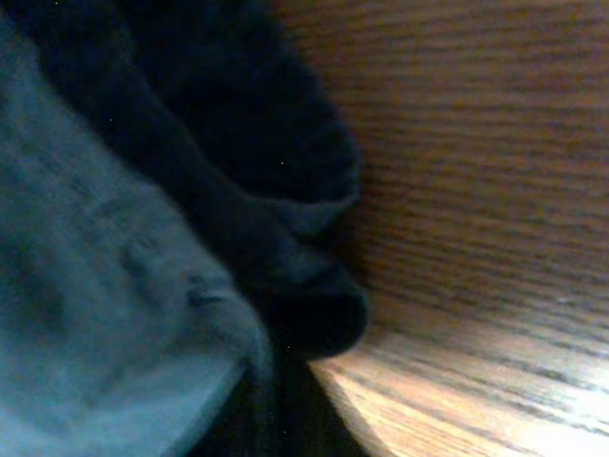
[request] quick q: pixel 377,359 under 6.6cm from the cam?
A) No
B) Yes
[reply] A)
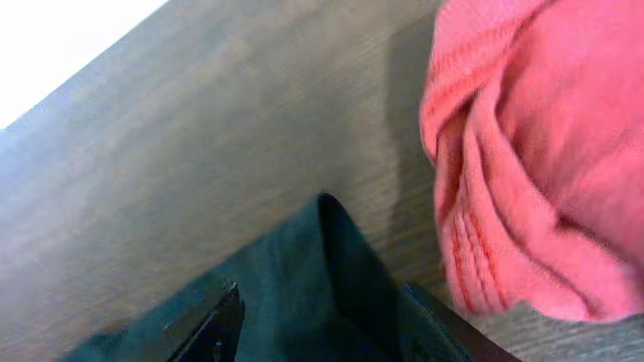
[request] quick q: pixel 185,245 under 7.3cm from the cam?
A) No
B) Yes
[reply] A)
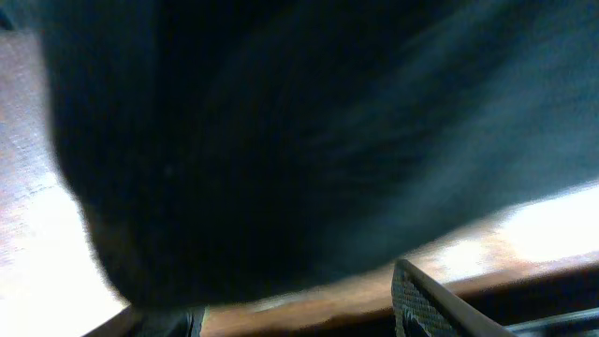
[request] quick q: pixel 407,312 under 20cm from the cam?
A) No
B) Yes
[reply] B)
